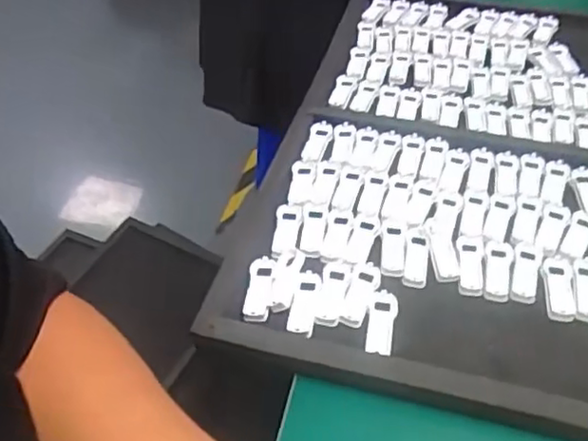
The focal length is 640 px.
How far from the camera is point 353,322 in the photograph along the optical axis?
487 millimetres

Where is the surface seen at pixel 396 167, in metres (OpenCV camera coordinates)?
(0.097, -0.050, 0.596)

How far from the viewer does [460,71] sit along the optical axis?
2.306 feet

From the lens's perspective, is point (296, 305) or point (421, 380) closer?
point (421, 380)

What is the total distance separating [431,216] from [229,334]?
0.201 meters

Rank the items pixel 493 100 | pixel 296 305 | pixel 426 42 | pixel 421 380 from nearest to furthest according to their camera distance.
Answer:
1. pixel 421 380
2. pixel 296 305
3. pixel 493 100
4. pixel 426 42

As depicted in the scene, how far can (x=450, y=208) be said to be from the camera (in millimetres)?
563

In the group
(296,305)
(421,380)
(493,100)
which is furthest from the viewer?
(493,100)

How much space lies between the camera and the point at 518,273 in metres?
0.514

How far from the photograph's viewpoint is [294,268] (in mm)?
528

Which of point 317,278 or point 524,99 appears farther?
point 524,99

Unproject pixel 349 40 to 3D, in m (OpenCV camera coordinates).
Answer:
(0.066, -0.214, 0.745)

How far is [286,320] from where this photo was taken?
49.8cm

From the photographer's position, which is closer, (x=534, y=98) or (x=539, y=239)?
(x=539, y=239)

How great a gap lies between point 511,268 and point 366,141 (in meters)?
0.191

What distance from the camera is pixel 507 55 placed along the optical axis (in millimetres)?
709

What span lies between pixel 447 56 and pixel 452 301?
1.112 feet

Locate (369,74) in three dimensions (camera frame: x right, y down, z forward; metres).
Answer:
(0.086, -0.163, 0.706)

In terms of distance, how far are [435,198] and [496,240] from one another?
6.7 cm

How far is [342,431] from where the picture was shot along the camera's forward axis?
0.453 metres

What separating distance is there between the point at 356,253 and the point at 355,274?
2.0 centimetres

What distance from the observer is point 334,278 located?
522mm

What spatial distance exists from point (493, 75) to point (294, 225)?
305 millimetres
